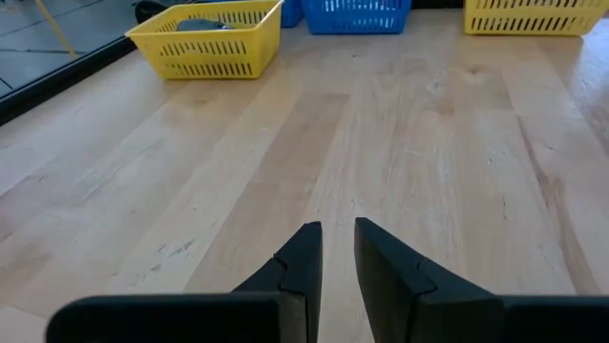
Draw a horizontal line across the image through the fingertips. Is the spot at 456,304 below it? Yes.
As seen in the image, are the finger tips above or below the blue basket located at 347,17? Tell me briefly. In the image, the finger tips are below the blue basket located at 347,17.
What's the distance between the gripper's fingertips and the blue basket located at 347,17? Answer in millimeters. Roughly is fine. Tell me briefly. Roughly 374 millimetres.
